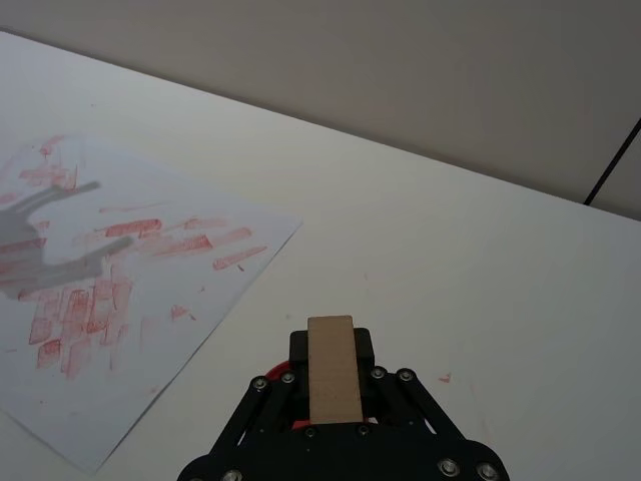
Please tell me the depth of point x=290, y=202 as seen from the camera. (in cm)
I'd estimate 33.4 cm.

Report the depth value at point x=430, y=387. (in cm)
Estimated at 23.4 cm.

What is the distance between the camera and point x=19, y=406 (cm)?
About 22.7 cm.

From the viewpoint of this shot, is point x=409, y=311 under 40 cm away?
yes

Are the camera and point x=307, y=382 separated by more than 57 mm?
yes

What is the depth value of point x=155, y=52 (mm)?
Close to 487 mm.

